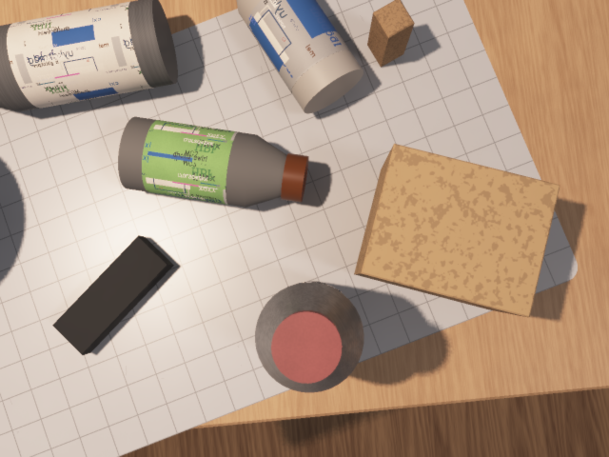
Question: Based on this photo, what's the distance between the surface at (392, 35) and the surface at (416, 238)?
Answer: 12.8 centimeters.

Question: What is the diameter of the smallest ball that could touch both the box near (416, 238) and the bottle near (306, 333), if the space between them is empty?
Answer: 1.5 centimeters.

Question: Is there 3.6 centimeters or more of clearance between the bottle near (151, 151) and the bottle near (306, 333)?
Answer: Yes.

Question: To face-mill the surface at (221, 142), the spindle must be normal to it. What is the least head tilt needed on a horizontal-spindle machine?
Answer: 60 degrees.

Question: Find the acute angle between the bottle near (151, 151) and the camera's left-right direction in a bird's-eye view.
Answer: 9 degrees.

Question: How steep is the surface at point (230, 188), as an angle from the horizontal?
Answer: 42 degrees.

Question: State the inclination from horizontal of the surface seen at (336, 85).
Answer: 90 degrees.

